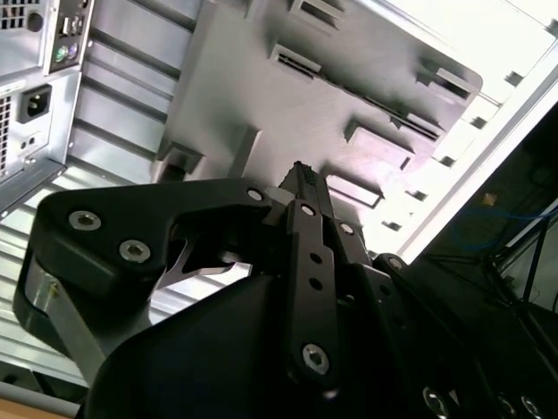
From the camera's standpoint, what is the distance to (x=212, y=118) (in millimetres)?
295

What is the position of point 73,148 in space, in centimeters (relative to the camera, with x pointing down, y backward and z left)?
(-5.6, -32.3, 18.9)

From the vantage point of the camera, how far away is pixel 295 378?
62mm

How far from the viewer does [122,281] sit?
0.071 m

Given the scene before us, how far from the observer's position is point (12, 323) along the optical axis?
454 mm

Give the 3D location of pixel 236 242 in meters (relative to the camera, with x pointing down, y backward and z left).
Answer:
(0.011, -0.115, 0.014)

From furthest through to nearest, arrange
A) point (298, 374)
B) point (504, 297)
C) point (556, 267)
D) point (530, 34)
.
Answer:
point (556, 267)
point (504, 297)
point (530, 34)
point (298, 374)

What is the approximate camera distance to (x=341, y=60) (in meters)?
0.266

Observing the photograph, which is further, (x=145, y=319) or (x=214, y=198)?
(x=214, y=198)

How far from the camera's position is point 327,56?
265 millimetres

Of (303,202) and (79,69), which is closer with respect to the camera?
(303,202)

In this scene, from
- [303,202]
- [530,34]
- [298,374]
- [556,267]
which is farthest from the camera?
[556,267]

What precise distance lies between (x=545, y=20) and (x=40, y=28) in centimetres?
33.6

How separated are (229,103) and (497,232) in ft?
4.144

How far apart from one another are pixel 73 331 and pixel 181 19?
256 millimetres

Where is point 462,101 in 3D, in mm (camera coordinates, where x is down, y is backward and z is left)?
(-78, -254, -133)

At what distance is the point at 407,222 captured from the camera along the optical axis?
1.136ft

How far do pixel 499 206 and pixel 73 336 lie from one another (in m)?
1.363

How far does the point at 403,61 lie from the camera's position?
0.264 metres

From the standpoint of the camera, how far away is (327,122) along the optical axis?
29.1 cm

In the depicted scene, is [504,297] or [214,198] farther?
[504,297]

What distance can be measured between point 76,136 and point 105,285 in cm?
29.7

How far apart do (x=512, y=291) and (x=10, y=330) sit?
4.345 feet
